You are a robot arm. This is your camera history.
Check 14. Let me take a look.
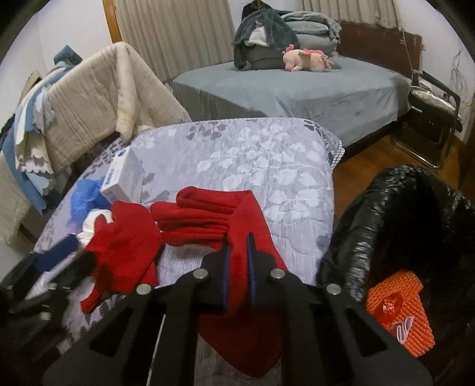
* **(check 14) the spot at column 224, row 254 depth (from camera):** 9.3 cm.
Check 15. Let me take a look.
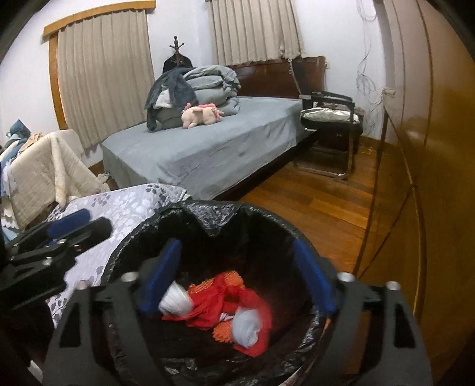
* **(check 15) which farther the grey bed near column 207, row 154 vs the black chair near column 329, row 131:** The black chair.
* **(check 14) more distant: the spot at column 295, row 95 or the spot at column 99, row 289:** The spot at column 295, row 95.
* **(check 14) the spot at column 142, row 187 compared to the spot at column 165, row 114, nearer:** The spot at column 142, row 187.
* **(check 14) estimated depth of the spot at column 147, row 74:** 41.0 cm.
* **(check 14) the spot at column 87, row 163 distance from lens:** 45.0 cm.
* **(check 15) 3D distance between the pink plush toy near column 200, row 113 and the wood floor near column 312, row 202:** 97.6 cm.
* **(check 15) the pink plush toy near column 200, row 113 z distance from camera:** 118.8 cm.
